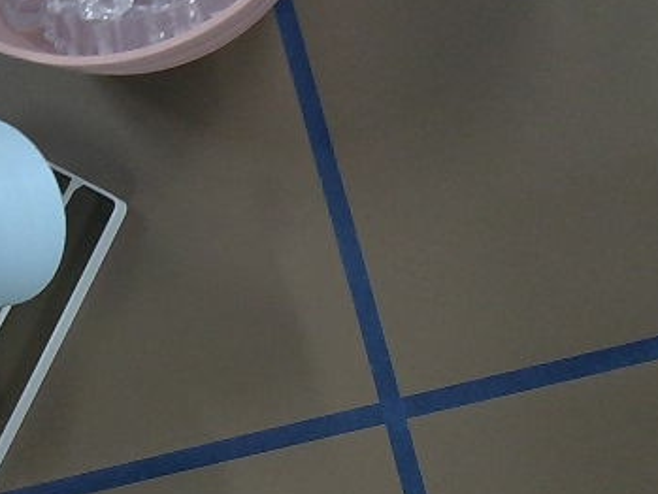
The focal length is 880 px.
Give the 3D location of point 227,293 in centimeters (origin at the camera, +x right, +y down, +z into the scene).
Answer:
(-4.8, 2.2, 40.9)

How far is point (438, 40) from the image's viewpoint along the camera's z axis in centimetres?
41.4

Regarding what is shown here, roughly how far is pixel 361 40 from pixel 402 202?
79 millimetres

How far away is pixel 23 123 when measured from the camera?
423mm

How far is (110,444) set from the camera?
40.5cm

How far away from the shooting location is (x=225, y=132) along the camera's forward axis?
1.366 feet

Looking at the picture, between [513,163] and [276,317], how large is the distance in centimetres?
12.9

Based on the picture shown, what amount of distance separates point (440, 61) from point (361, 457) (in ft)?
0.608

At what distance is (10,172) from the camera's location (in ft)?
0.995

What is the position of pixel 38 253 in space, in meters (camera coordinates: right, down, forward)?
(-0.105, 0.002, 0.313)

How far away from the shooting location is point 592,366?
1.295 ft

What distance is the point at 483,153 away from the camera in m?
0.407

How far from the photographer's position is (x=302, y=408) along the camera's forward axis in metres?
0.401

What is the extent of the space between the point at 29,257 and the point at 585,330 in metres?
0.240

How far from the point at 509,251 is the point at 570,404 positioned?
7.2cm

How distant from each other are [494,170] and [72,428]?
0.757 ft

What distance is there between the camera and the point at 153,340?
0.409m

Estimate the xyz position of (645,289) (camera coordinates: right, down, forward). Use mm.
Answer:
(139, 19, 397)
